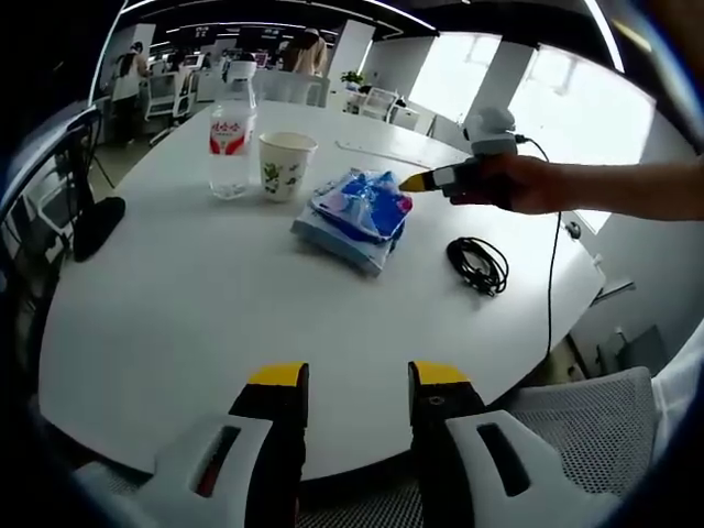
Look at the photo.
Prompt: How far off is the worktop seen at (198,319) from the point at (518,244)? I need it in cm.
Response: Roughly 61.3 centimetres

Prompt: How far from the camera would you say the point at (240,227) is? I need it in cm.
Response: Roughly 23.2 centimetres

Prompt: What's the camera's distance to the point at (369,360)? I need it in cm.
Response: Roughly 17.6 centimetres

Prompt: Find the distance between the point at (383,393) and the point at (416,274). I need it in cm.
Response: Roughly 14.8 centimetres

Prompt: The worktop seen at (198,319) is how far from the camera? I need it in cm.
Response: Roughly 14.8 centimetres

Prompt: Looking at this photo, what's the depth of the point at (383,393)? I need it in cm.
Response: Roughly 15.8 centimetres

